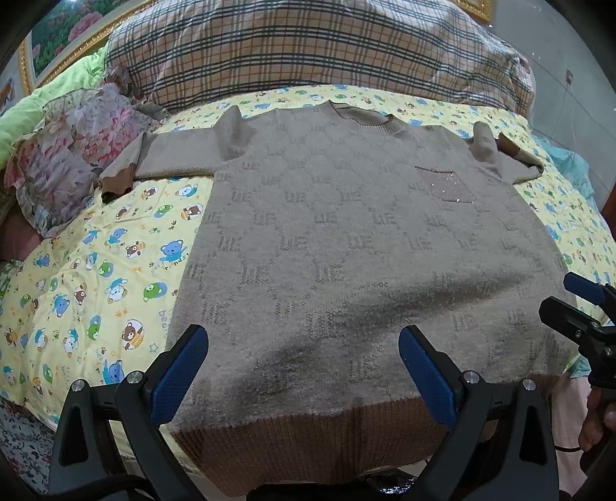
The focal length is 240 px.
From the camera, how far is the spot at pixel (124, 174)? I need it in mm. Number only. 319
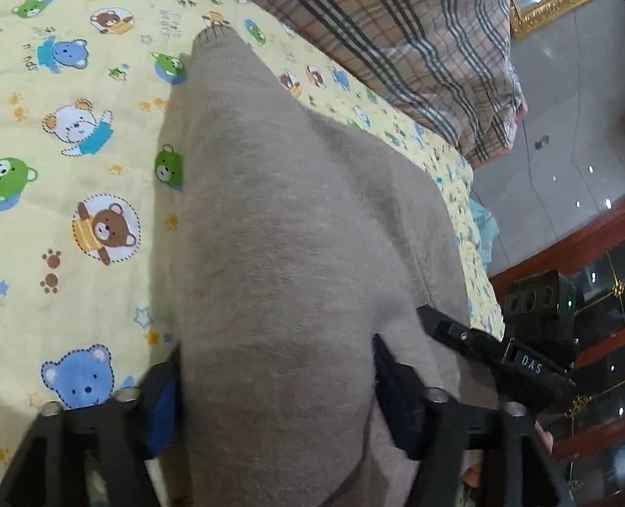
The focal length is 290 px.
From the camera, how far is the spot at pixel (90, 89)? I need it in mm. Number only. 88
